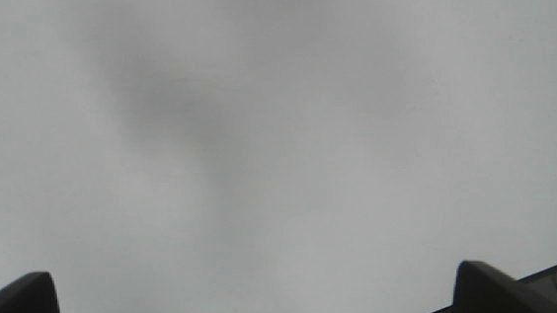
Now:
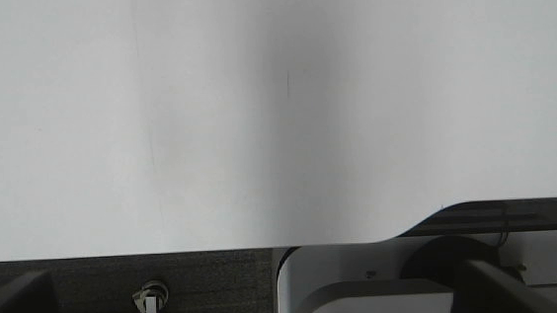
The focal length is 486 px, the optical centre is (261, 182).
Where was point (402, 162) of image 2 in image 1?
out of view
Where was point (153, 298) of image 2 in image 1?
out of view
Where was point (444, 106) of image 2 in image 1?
[264, 286]
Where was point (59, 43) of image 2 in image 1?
out of view
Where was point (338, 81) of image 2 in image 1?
[163, 300]
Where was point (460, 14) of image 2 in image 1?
[245, 211]
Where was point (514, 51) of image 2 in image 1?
[304, 224]
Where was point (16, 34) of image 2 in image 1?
out of view
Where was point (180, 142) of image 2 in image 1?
out of view
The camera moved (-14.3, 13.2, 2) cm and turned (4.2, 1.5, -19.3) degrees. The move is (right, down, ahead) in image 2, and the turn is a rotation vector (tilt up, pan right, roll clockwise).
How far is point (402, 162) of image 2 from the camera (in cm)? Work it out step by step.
Same point in image 1: out of view, so can't triangulate
Depth ≈ 29.9 cm
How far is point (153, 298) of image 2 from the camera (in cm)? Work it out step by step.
Same point in image 1: out of view, so can't triangulate
Depth ≈ 118.2 cm
